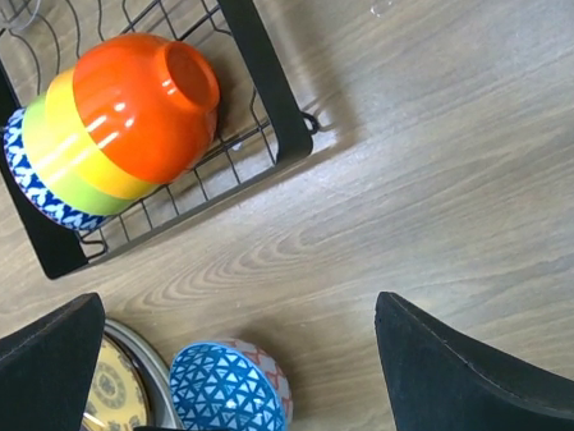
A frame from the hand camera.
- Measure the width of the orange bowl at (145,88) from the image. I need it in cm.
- Approximately 9.8 centimeters
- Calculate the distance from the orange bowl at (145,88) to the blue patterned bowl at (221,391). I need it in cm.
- Approximately 24.8 centimeters
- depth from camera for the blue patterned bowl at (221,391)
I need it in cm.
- Approximately 42.0 centimeters
